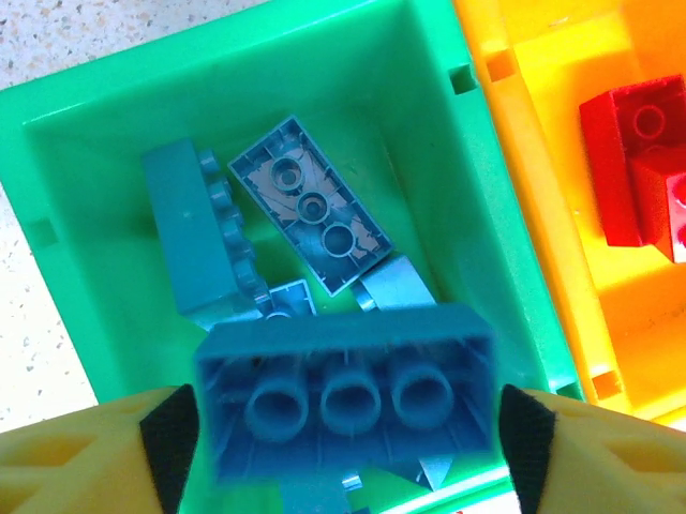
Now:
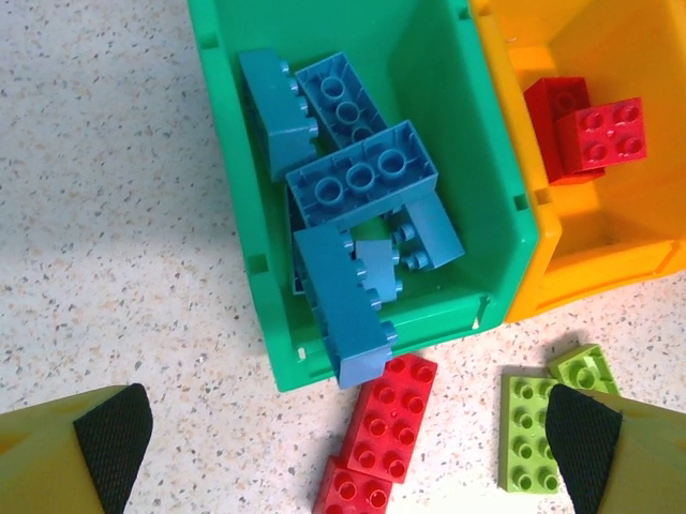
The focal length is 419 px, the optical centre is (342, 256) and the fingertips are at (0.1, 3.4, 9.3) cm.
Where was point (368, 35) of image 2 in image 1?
[326, 86]
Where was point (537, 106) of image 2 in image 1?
[599, 132]
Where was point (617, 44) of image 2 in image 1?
out of view
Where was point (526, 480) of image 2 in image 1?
out of view
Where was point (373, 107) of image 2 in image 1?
[349, 193]
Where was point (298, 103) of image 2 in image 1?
[224, 230]
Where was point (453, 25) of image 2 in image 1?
[446, 102]
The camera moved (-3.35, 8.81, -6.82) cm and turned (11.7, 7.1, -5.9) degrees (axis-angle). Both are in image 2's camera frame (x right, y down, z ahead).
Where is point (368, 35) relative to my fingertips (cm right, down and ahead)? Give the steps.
In image 1: (326, 86)
Lens distortion: small
With the camera's turn undone = (326, 86) rotated by (-11.7, -7.1, 5.9) degrees = (288, 175)
Disparity in y = 175 − 35 = 140 px
Pixels from centre = 175 − 256 = -81 px
Depth = (focal length × move down − pixels from centre × move ahead) / disparity = (419 × 8.81 − (-81) × (-6.82)) / 140 = (3691.39 − 552.42) / 140 = 3138.97 / 140 = 22.4 cm
Right of the camera = (x − centre x) × depth / focal length = (368 − 342) × 22.4 / 419 = 1.4 cm
Down from the camera = (y − centre y) × depth / focal length = (35 − 256) × 22.4 / 419 = -11.8 cm
From the fingertips = (right, down, depth) − fingertips = (1.4, -11.8, 22.4) − (0.1, 3.4, 9.3) = (1.3, -15.2, 13.1) cm
Between the fingers? no
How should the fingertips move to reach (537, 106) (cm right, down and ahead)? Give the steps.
In image 1: (599, 132)
Lens distortion: small
With the camera's turn undone = (599, 132) rotated by (-11.7, -7.1, 5.9) degrees = (532, 247)
Disparity in y = 247 − 106 = 141 px
Pixels from centre = 247 − 256 = -9 px
Depth = (focal length × move down − pixels from centre × move ahead) / disparity = (419 × 8.81 − (-9) × (-6.82)) / 141 = (3691.39 − 61.38) / 141 = 3630.01 / 141 = 25.7 cm
Right of the camera ≈ 12.1 cm
Down from the camera ≈ -9.3 cm
From the fingertips = (right, down, depth) − fingertips = (12.1, -9.3, 25.7) − (0.1, 3.4, 9.3) = (12.0, -12.7, 16.4) cm
Between the fingers? no
